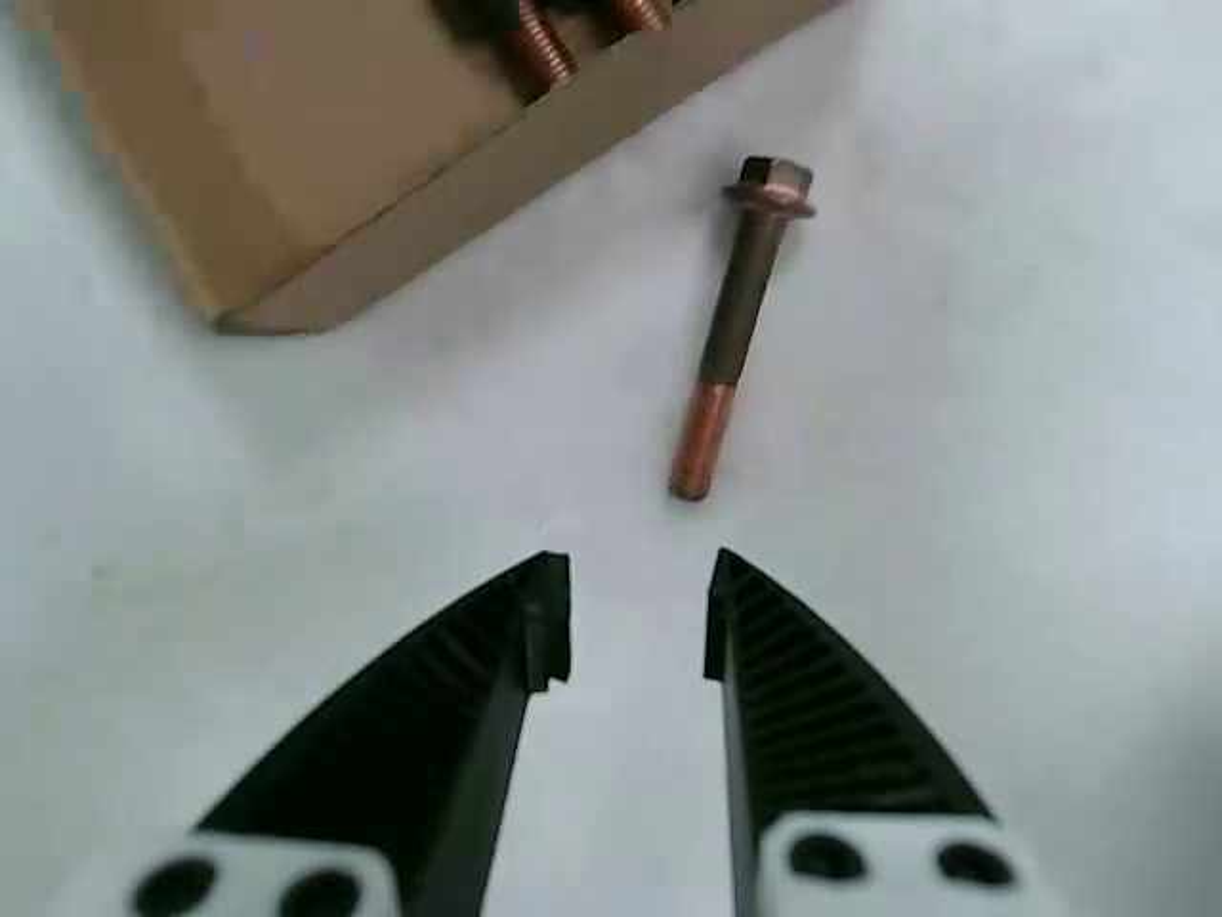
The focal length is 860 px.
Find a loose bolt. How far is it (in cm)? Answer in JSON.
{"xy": [743, 335], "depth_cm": 18.8}
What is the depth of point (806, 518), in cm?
20.2
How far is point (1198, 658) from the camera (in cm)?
19.7
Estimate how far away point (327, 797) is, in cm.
8.5
